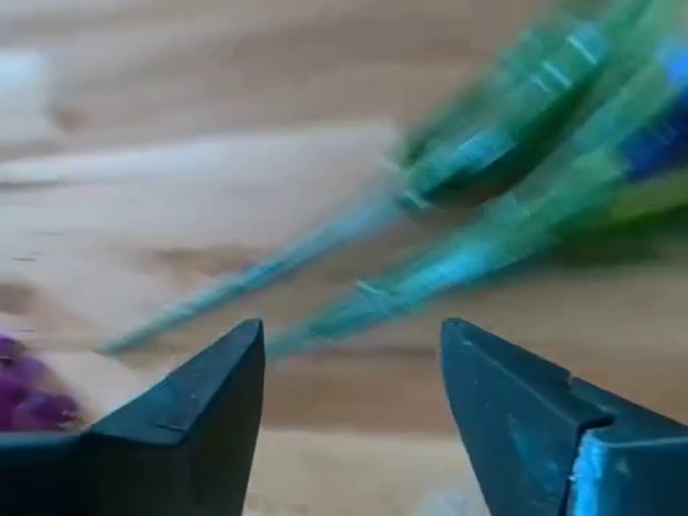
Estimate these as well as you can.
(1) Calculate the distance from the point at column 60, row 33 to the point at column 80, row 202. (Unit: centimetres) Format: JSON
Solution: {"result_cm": 6.8}
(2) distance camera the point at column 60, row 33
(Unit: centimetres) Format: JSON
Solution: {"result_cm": 17.7}
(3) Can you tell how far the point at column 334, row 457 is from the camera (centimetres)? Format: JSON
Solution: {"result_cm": 21.0}
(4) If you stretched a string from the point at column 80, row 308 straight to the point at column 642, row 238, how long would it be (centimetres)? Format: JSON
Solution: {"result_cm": 23.3}
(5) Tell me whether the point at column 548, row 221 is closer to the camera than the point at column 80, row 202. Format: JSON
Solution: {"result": true}
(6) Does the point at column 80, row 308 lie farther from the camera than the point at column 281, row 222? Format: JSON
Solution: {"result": true}
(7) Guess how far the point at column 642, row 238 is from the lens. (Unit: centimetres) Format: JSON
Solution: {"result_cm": 15.7}
